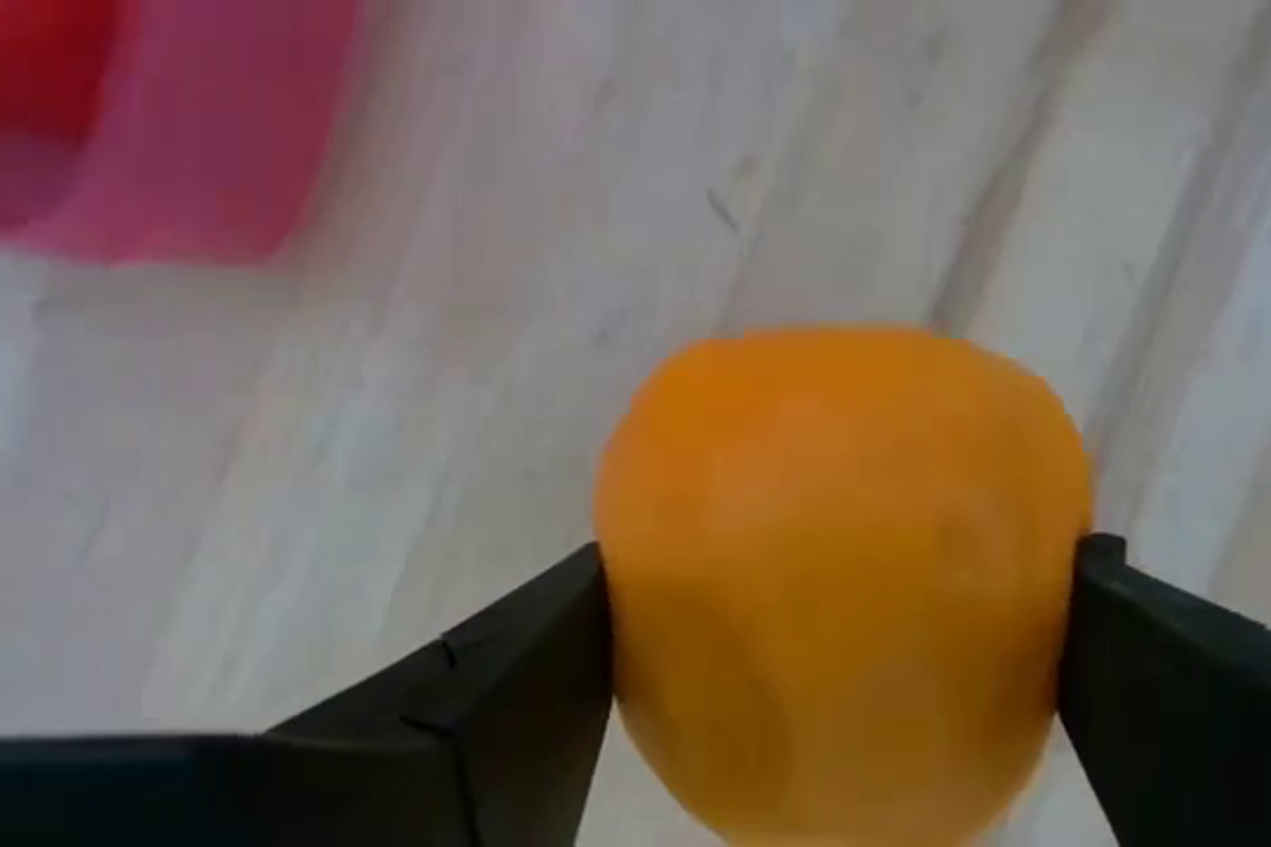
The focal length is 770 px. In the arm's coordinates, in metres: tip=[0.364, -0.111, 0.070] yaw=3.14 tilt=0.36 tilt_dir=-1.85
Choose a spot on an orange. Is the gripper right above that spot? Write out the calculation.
Orange: at (846, 565)
Where the gripper would land: (820, 565)
Error right in the image ≈ -0.001 m
Error up in the image ≈ 0.004 m
Image right, in the arm's axes = (cos(yaw), sin(yaw)) = (cos(3.14), sin(3.14)) = (-1.000, 0.002)
Image up, in the arm's axes = (-sin(yaw), cos(yaw)) = (-0.002, -1.000)
Move = error right × image right + error up × image up = -0.001 × (-1.000, 0.002) + 0.004 × (-0.002, -1.000) = (0.001, -0.004) m
Target = tip + move = (0.364, -0.111) + (0.001, -0.004) = (0.365, -0.115) m
Length of the move = √(0.001² + (-0.004)²) = 0.004 m
Lined up (within 0.02 m)? 0.004 < 0.02, so yes
